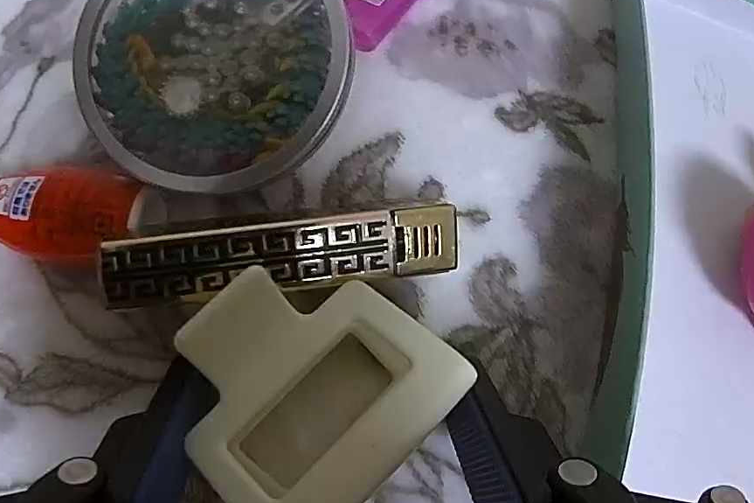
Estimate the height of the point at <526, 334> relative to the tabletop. 0.0 cm.
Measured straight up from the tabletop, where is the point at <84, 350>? 0.0 cm.
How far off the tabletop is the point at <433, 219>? 2.0 cm.
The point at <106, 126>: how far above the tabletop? 3.2 cm.
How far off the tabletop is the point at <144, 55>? 3.8 cm.
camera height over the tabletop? 12.9 cm.
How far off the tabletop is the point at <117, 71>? 3.7 cm.
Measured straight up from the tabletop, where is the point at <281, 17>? 4.0 cm.
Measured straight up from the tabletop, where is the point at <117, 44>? 4.0 cm.
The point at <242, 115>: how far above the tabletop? 3.0 cm.
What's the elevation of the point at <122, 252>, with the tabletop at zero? 3.2 cm.
